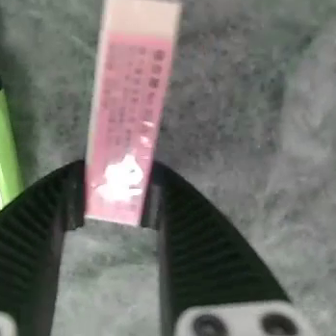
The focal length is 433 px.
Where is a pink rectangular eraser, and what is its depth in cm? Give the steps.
Location: (135, 89)
Opposite edges: (92, 99), (162, 109)
Span in the image = sqrt((162 - 92)^2 + (109 - 99)^2) = 71 px
Real span: about 1.8 cm
Depth = focal length * real span / span in the image = 433 * 1.8 / 71 = 11.0 cm
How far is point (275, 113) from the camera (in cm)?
11.7
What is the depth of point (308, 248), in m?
0.135
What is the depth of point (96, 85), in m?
0.111
